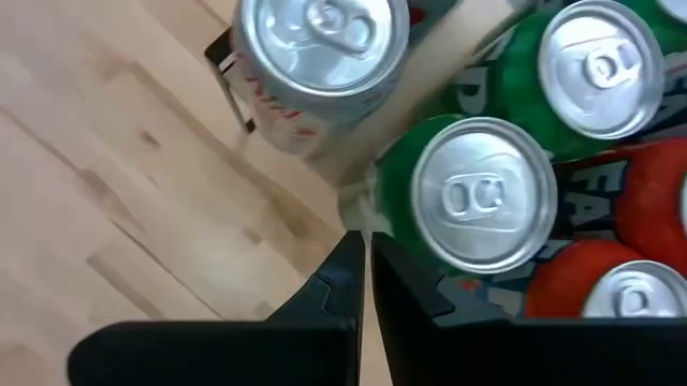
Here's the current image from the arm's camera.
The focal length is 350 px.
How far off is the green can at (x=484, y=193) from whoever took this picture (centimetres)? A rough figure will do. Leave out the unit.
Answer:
12
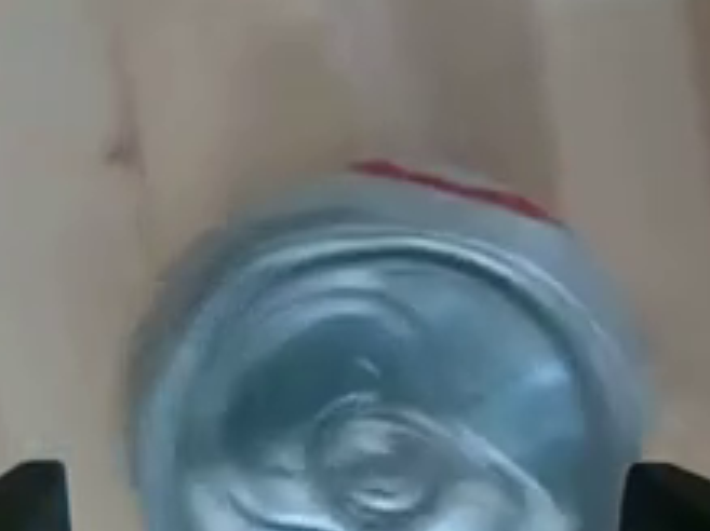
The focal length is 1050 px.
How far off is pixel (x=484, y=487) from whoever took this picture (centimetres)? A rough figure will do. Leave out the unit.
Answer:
11
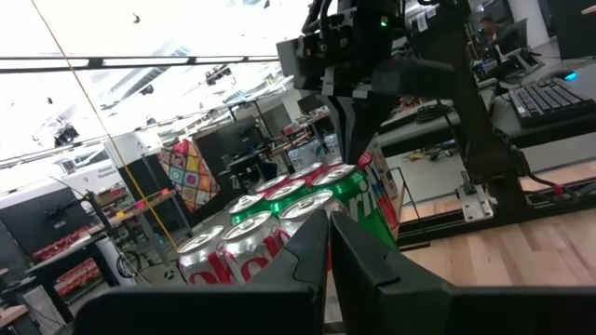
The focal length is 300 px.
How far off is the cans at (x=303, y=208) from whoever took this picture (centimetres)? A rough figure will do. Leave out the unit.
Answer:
27
